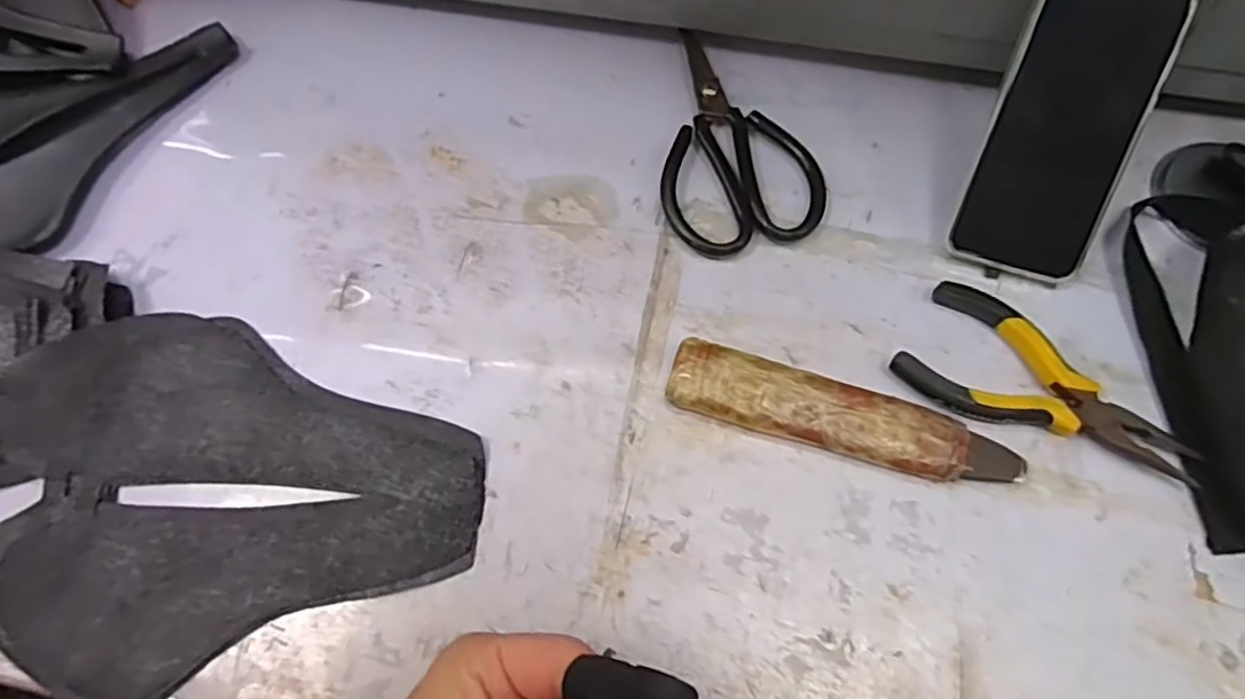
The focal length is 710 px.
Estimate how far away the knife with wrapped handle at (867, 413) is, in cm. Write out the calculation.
Opposite edges: (672, 369), (1025, 475)
Real span parallel to the image plane: about 20.1 cm
Apparent span = sqrt((1025 - 672)^2 + (475 - 369)^2) = 369 px
Depth = focal length * real span / apparent span = 710 * 20.1 / 369 = 38.7 cm
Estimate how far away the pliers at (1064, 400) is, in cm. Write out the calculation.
Opposite edges: (931, 299), (1200, 457)
Real span parallel to the image plane: about 16.9 cm
Apparent span = sqrt((1200 - 931)^2 + (457 - 299)^2) = 312 px
Depth = focal length * real span / apparent span = 710 * 16.9 / 312 = 38.5 cm
